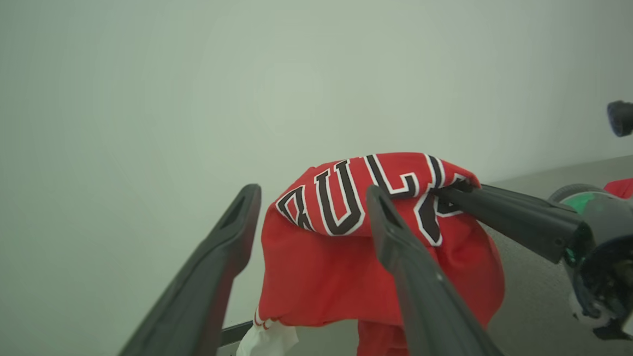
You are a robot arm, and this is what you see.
- the jersey at (331, 269) range from camera (metres): 0.16
- depth reading for the point at (363, 1) (metres): 0.44
- distance the jersey at (331, 269) to the point at (309, 96) (metres): 0.37
- less depth (the point at (306, 94) vs the point at (343, 298)): point at (343, 298)
- the point at (39, 108)–the point at (343, 298) distance (metres): 0.47
- depth reading for the point at (138, 79) (metres): 0.37
